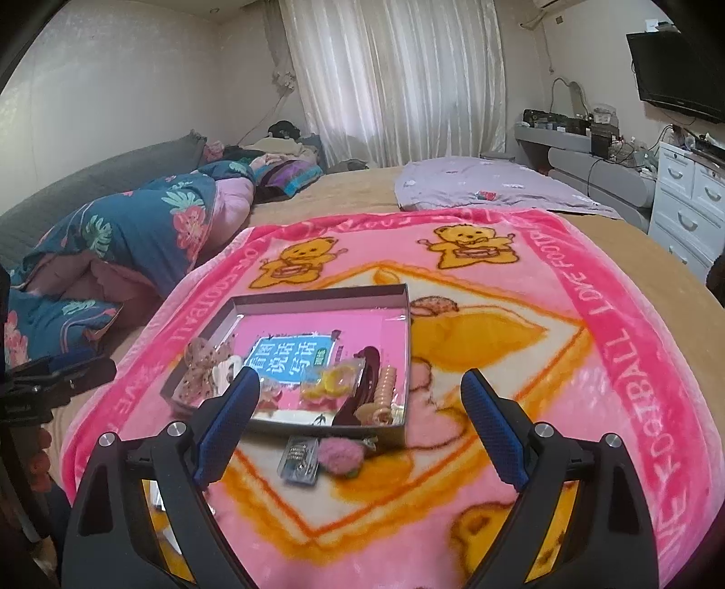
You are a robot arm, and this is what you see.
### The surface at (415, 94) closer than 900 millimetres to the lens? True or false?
False.

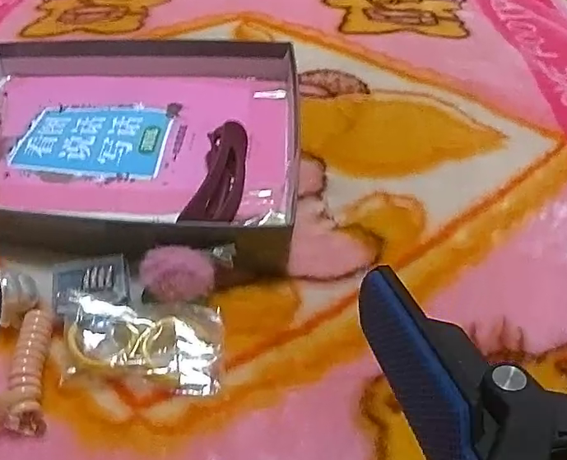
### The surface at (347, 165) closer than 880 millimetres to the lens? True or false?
True.

